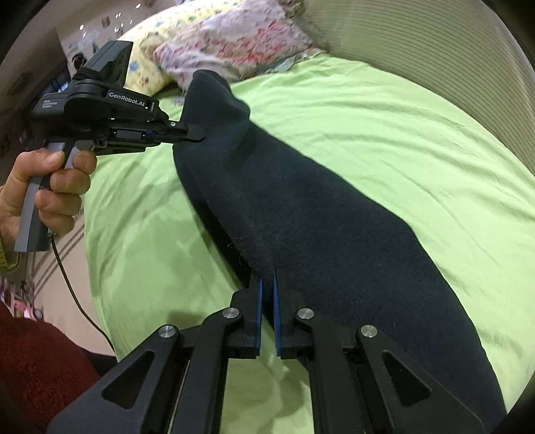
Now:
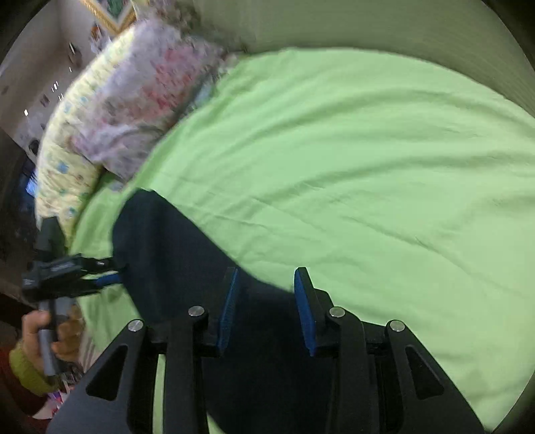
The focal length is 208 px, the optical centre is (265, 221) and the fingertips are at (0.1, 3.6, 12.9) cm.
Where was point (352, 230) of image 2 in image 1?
[385, 169]
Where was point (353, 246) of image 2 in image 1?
[384, 177]
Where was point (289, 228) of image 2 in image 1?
[343, 155]
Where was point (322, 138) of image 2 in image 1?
[373, 119]
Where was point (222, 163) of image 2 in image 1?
[295, 110]
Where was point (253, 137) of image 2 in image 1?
[323, 103]
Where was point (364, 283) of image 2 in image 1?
[390, 199]
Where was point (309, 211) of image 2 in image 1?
[358, 150]
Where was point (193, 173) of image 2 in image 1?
[268, 109]
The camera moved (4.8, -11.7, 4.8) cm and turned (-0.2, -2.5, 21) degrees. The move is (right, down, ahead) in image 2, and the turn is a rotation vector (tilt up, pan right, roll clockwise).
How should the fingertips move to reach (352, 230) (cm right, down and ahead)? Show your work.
Match in image 1: (385, 169)
Lens distortion: too large to triangulate
Estimated depth ≈ 15.3 cm
Right of the camera ≈ 6.9 cm
Down from the camera ≈ 0.8 cm
Offset = (right, down, depth) - fingertips = (6.9, 0.8, 15.3) - (0.1, 3.6, 12.9) = (6.8, -2.8, 2.4) cm
Between the fingers? no
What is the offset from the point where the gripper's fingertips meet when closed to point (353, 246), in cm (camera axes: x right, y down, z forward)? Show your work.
Match in image 1: (384, 177)
Lens distortion: too large to triangulate
Estimated depth ≈ 14.8 cm
Right of the camera ≈ 6.8 cm
Down from the camera ≈ 1.9 cm
Offset = (right, down, depth) - fingertips = (6.8, 1.9, 14.8) - (0.1, 3.6, 12.9) = (6.7, -1.7, 1.9) cm
Between the fingers? no
